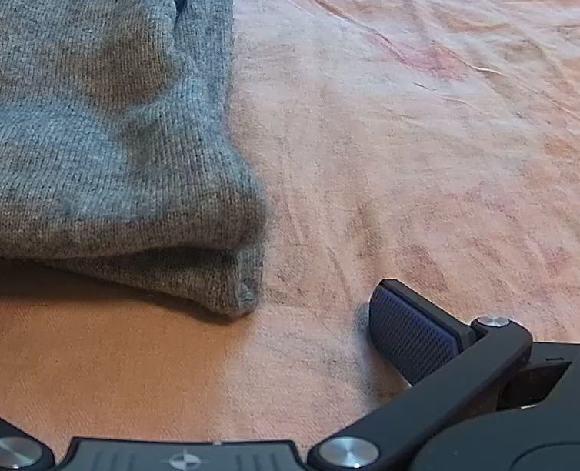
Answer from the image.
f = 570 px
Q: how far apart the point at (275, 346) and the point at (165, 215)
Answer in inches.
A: Approximately 1.7 in.
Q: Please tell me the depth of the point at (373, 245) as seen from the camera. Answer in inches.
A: Approximately 6.5 in.
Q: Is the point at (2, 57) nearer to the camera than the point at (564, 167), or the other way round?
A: The point at (2, 57).
